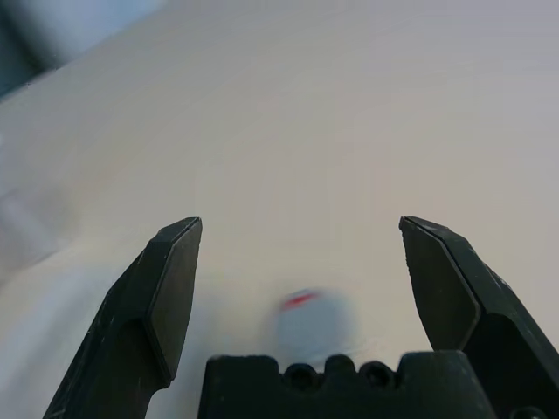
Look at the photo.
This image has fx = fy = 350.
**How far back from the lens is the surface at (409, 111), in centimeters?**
38.6 cm

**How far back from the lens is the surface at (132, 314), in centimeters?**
7.5 cm

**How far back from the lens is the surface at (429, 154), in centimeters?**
32.6 cm

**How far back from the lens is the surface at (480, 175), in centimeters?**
29.2 cm

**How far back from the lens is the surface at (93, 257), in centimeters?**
32.5 cm

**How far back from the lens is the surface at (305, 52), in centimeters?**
58.4 cm

